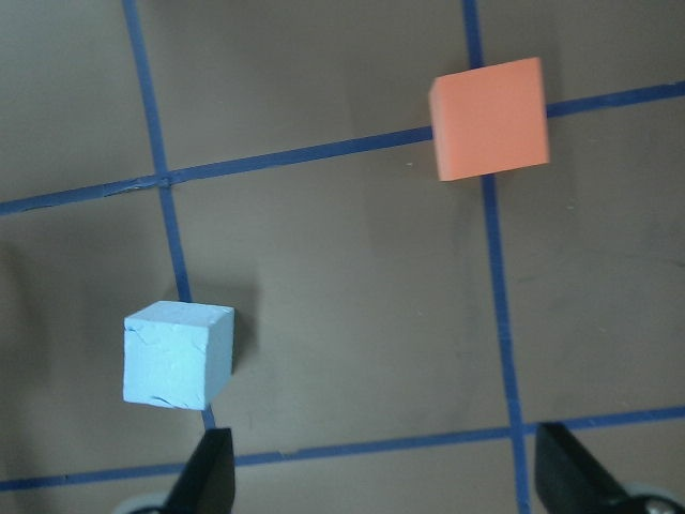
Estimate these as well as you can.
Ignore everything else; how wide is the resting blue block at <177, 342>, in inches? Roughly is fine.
It's about 3 inches across.
